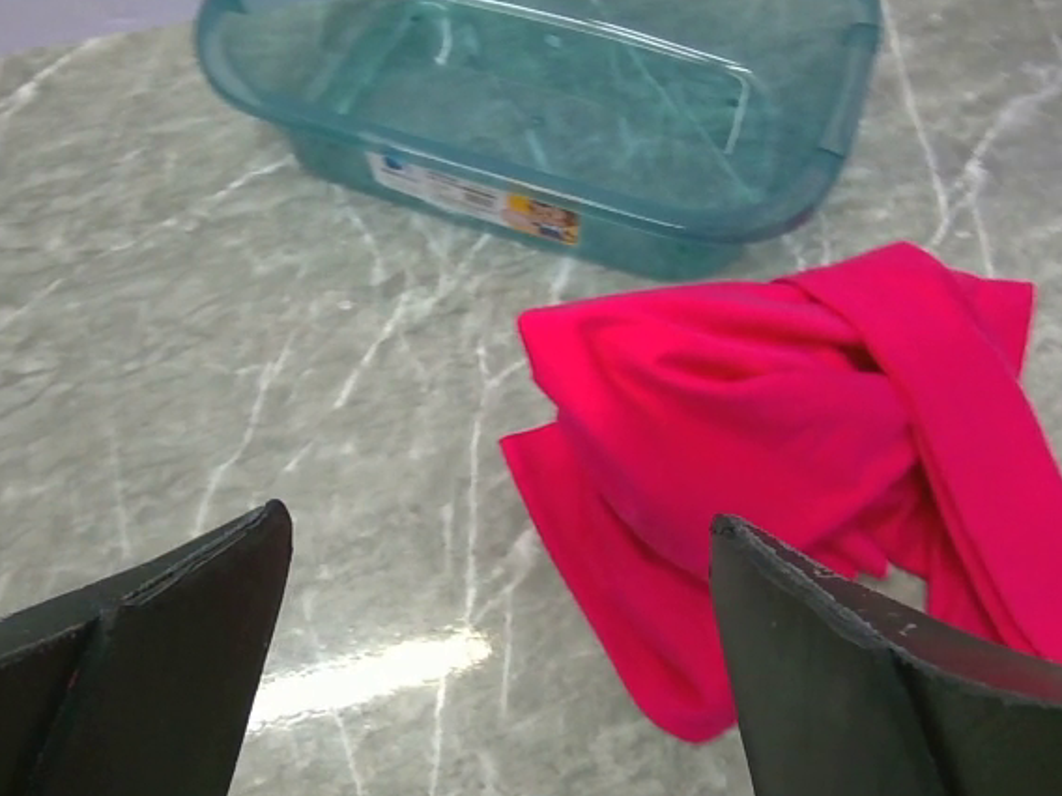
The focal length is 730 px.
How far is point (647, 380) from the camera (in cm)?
28.9
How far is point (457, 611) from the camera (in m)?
0.359
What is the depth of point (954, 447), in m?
0.309
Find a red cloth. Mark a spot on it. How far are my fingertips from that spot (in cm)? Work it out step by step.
Where the fingertips would meet: at (497, 527), depth ~ 14.9 cm
Red cloth: at (838, 406), depth ~ 30.1 cm
Forward = object depth - fingertip depth = 30.1 - 14.9 = 15.2 cm
Right of the fingertips ~ 13.5 cm
Down from the fingertips ~ -3.2 cm
Distance = sqrt(forward**2 + right**2 + down**2) = sqrt(15.2**2 + 13.5**2 + (-3.2)**2) = 20.6 cm
